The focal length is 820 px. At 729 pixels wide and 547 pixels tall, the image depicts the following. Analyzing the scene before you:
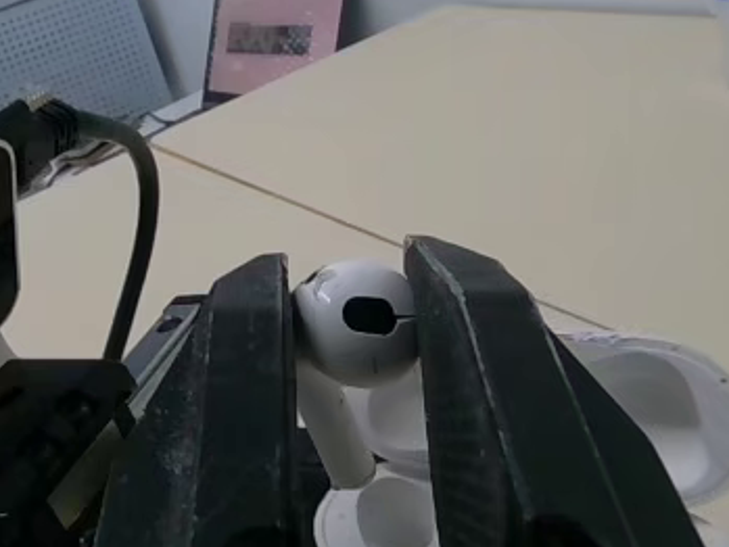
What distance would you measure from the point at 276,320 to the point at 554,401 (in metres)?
0.026

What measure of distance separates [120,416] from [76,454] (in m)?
0.016

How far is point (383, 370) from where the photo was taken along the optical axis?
0.097 metres

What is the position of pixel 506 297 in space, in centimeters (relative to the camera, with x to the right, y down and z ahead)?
(1.4, 0.2, 8.2)

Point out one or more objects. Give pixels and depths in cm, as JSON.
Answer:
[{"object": "white earbud", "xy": [351, 318], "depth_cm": 9.8}]

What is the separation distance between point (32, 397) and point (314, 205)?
405 mm

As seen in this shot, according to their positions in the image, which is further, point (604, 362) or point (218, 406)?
point (604, 362)

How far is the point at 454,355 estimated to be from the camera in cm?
7.9

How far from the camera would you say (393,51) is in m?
0.795

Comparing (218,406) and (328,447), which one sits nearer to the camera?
(218,406)

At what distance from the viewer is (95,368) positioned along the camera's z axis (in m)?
0.145

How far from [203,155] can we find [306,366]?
57.8cm

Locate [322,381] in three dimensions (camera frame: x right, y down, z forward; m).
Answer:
(-0.005, 0.013, 0.104)

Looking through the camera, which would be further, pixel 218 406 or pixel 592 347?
pixel 592 347

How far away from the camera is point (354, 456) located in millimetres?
110

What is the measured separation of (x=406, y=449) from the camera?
112 mm

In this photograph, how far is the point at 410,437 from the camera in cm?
11.1

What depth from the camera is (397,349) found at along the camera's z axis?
3.79 inches
